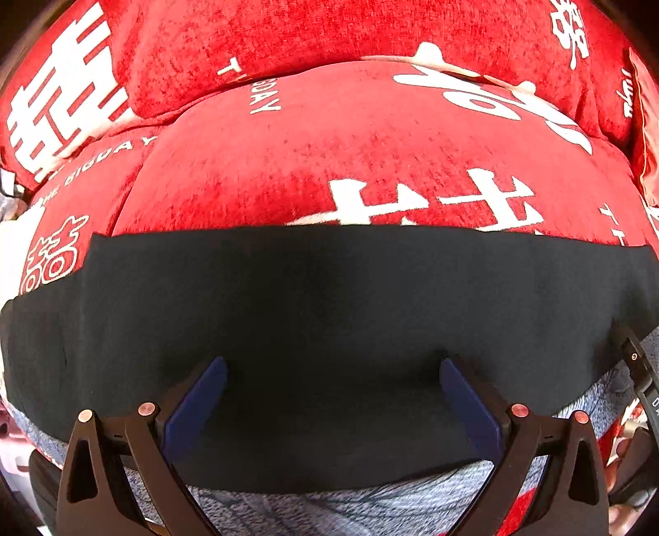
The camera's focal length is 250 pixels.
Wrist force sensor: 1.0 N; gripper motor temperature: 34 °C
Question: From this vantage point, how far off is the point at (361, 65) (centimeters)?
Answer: ~23.9 centimetres

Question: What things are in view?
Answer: There are red plush cushions or covers with white lettering, a black cloth, a blue-grey patterned fabric, the gripper's jaws, and part of a hand at the right edge.

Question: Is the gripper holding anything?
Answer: No, its jaws are open and don't appear to be gripping anything.

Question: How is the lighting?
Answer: The scene is brightly and fairly evenly lit, with darkened corners.

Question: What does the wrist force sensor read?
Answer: The wrist force sensor reads 1.0 N.

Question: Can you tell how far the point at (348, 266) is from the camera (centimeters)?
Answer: ~12.2 centimetres

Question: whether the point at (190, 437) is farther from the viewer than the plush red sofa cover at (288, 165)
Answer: no

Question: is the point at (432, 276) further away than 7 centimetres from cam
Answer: yes

